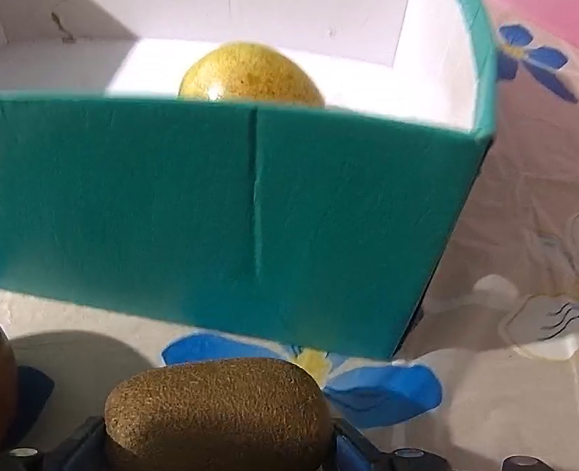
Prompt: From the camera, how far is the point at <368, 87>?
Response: It's 30.0 cm away.

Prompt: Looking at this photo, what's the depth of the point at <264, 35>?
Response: Roughly 31.3 cm.

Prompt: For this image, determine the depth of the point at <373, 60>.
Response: Approximately 31.3 cm.

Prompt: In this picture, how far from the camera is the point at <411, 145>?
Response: The camera is 11.3 cm from the point at <411, 145>.

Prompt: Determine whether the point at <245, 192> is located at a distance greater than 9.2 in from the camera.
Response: No

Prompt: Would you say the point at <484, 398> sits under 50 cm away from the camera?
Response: Yes

